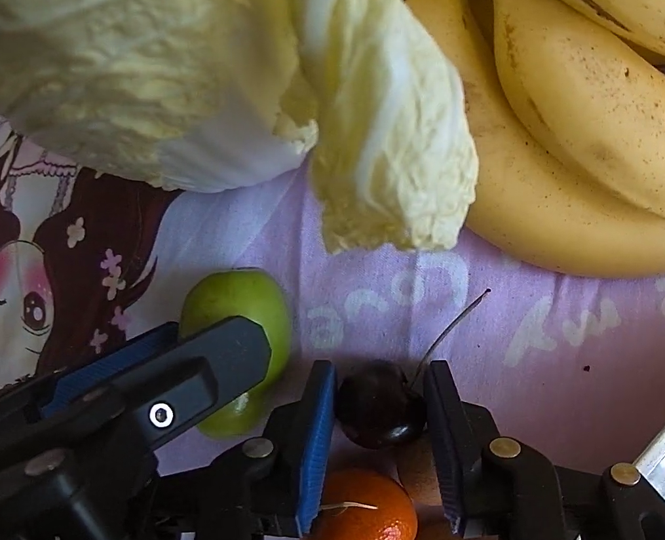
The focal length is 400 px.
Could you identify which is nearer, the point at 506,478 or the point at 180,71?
the point at 180,71

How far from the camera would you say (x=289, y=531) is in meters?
0.064

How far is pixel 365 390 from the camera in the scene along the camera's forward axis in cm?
11.2

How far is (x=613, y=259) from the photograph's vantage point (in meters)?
0.101

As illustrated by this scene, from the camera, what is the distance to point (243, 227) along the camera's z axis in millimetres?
141

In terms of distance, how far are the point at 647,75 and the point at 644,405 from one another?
112 millimetres

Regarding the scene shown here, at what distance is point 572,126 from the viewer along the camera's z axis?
70 millimetres

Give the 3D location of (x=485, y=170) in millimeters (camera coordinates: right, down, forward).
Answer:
(38, -25, 93)

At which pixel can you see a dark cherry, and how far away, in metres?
(380, 404), 0.109 metres

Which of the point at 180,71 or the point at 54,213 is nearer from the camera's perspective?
the point at 180,71

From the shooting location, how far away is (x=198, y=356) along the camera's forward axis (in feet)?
0.295

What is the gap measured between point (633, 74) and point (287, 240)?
11.4cm

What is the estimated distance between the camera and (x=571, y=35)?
62 millimetres

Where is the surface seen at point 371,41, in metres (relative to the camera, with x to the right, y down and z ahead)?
(0.003, -0.023, 0.035)

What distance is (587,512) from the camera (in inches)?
2.26

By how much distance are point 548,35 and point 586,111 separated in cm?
1.8

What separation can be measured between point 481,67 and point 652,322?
109 mm

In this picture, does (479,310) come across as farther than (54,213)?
No
